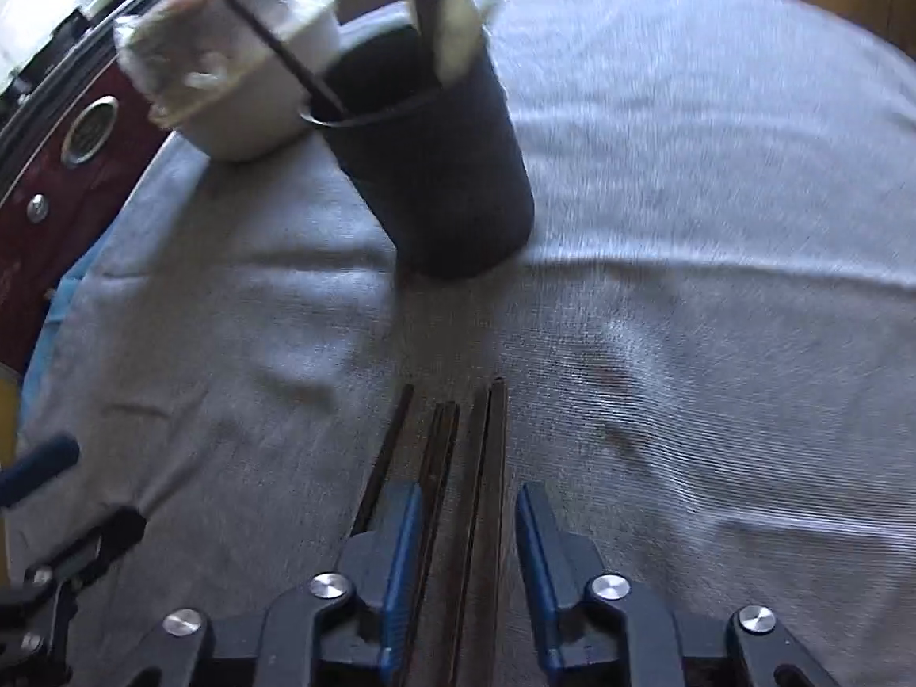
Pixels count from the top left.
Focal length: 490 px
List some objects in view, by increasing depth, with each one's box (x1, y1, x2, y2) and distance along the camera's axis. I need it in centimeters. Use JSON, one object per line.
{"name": "black cup", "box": [304, 26, 534, 279], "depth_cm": 17.3}
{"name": "brown wooden chopstick", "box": [349, 383, 415, 536], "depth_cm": 20.1}

